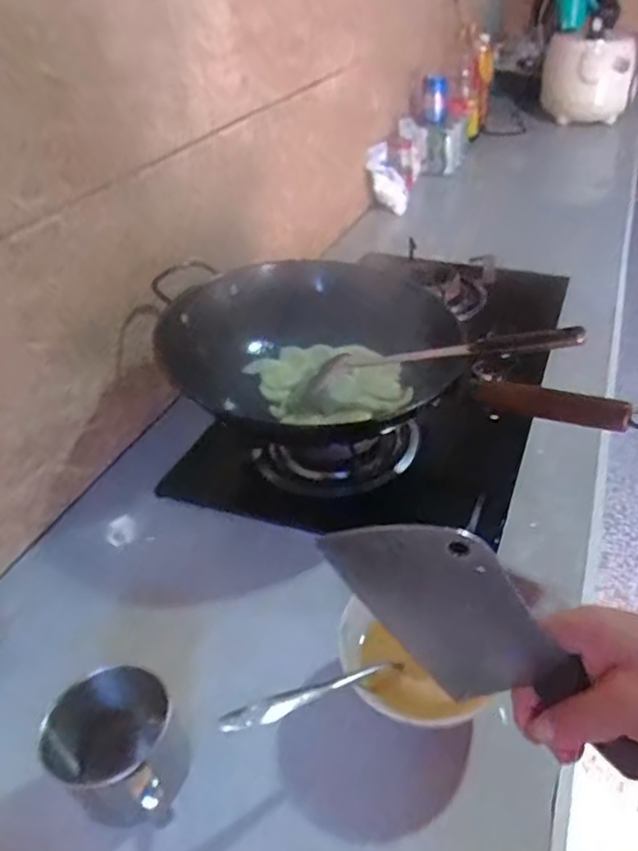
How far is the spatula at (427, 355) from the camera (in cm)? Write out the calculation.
Endpoints: (303, 386), (585, 330)
Real size: about 33.4 cm
Size in pixels = sqrt((585 - 303)^2 + (386 - 330)^2) = 288 px
Focal length: about 640 px
Distance = focal length * real size / size in pixels = 640 * 33.4 / 288 = 74.2 cm
